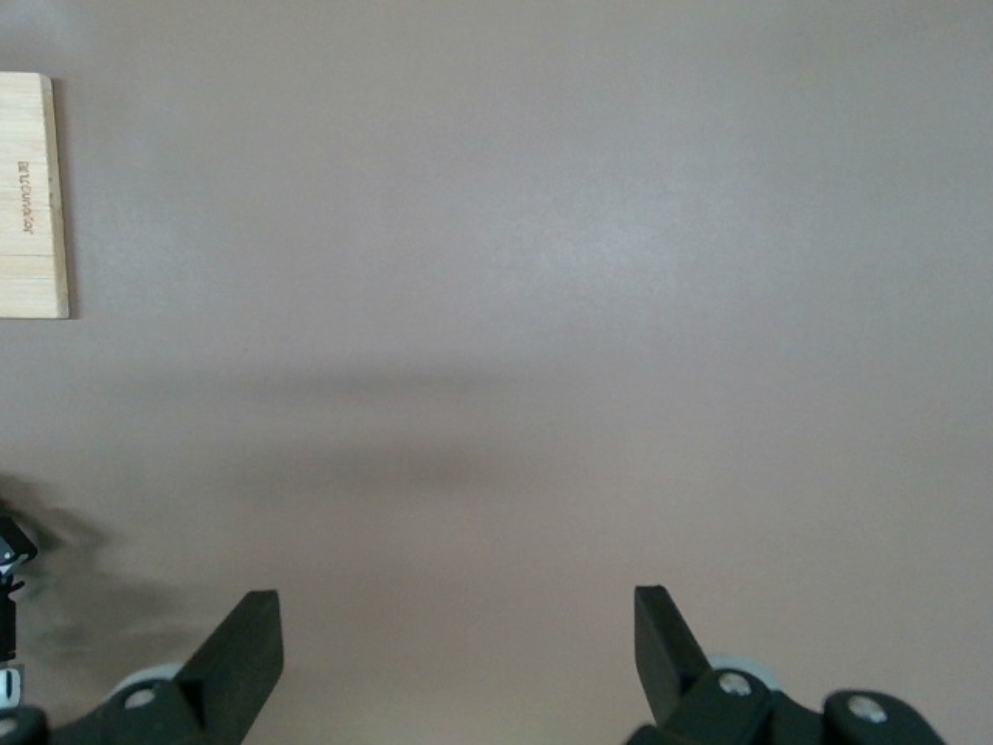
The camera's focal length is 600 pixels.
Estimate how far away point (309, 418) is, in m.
0.634
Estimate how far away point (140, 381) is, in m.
0.633
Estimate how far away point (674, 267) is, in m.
0.602
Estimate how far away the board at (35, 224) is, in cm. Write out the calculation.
True size ≈ 23.6 cm
Opposite edges: (35, 73), (35, 318)
Size in pixels = 318 - 73 = 245 px
Depth = focal length · true size / size in pixels = 600 · 23.6 / 245 = 57.8 cm
